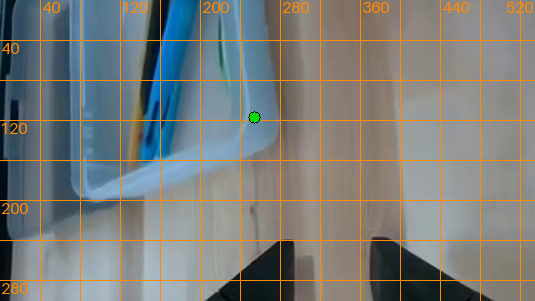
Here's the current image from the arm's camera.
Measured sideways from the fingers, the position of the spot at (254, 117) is 28 mm left.
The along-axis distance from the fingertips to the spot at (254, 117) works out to 80 mm.
